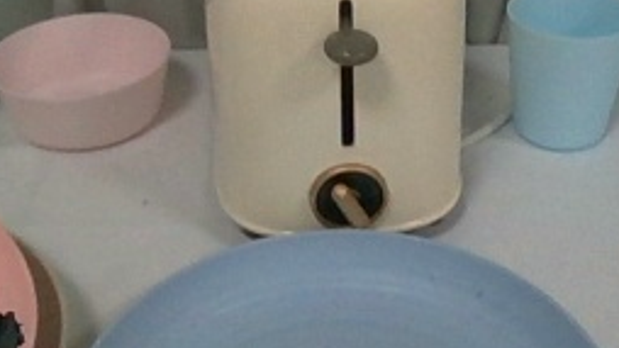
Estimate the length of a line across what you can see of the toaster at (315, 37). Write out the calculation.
Actual size ≈ 12.5 cm
Opposite edges: (207, 40), (463, 35)
Size in the image = √((463 - 207)² + (40 - 35)²) = 256 px
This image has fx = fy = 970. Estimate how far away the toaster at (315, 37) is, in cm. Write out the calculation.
Depth = focal length · actual size / size in the image = 970 · 12.5 / 256 = 47.4 cm
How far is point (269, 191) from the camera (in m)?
0.50
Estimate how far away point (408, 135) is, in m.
0.48
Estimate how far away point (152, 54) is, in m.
0.66
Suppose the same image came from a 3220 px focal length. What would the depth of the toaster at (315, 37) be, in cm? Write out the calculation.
Depth = focal length · actual size / size in the image = 3220 · 12.5 / 256 = 157.2 cm
